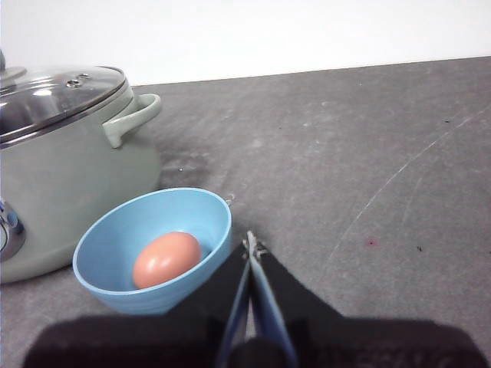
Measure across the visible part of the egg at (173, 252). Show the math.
Real size ≈ 5.5 cm
Edge pixels: (132, 274), (197, 241)
Size in the image = √((197 − 132)² + (274 − 241)²) = 73 px
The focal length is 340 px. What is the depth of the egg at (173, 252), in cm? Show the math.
Depth = focal length × real size / size in the image = 340 × 5.5 / 73 = 25.6 cm
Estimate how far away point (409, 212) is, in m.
0.319
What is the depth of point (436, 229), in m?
0.296
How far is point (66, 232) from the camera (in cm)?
29.5
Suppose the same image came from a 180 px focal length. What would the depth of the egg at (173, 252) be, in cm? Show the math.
Depth = focal length × real size / size in the image = 180 × 5.5 / 73 = 13.6 cm
